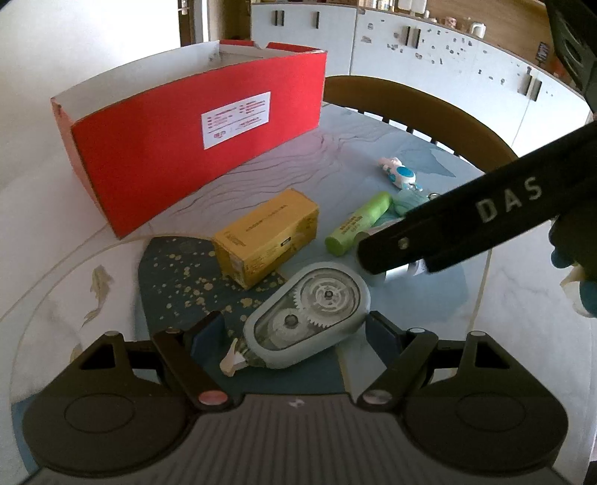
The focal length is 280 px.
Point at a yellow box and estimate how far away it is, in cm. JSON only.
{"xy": [264, 238], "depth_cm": 16.9}
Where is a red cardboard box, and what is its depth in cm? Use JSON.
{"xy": [156, 127], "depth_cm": 17.2}
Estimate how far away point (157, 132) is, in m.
0.176
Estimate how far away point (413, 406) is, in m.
0.051
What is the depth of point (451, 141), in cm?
43.1
